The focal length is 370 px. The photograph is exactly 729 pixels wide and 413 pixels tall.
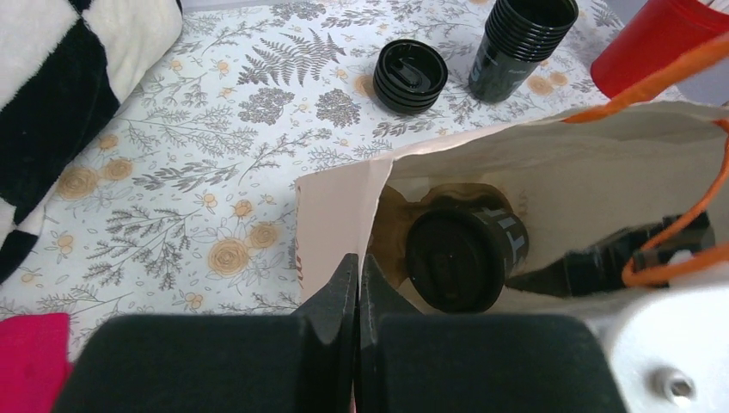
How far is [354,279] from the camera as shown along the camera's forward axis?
113 millimetres

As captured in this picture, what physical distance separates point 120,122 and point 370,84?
1.014ft

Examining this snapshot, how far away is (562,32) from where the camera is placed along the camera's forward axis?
15.85 inches

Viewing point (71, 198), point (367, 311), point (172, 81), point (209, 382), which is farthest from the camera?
point (172, 81)

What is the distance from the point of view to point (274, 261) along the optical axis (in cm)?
38.3

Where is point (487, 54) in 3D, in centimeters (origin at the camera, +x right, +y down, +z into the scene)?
(15.0, -19.3, 45.4)

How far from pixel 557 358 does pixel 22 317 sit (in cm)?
42.9

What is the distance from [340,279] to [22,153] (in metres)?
0.334

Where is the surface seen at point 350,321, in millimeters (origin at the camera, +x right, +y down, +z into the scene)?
(-4, 25, 83)

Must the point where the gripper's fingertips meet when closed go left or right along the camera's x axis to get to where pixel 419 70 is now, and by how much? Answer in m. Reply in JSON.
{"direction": "right", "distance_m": 0.073}

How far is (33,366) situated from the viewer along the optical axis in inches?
12.07

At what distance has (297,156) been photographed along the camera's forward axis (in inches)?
17.35

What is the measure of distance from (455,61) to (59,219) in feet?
1.741

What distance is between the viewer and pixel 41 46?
0.285 meters

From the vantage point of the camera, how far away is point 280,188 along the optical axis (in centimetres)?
42.0

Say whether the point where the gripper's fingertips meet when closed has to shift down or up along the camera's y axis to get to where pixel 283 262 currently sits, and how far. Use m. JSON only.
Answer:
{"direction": "down", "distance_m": 0.036}

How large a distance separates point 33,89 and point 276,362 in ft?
1.229

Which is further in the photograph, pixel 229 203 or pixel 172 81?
pixel 172 81

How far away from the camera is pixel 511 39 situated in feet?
1.367

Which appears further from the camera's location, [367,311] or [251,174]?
[251,174]

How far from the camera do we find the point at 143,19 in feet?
1.258

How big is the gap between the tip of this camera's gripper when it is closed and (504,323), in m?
0.116

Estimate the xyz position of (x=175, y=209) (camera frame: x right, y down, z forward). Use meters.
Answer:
(-0.202, -0.001, 0.391)

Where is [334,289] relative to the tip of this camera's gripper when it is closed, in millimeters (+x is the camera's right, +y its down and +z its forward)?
(-7, 3, -46)

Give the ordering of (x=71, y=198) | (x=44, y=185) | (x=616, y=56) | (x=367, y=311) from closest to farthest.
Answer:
(x=367, y=311) → (x=44, y=185) → (x=71, y=198) → (x=616, y=56)

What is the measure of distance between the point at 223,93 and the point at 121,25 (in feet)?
0.419
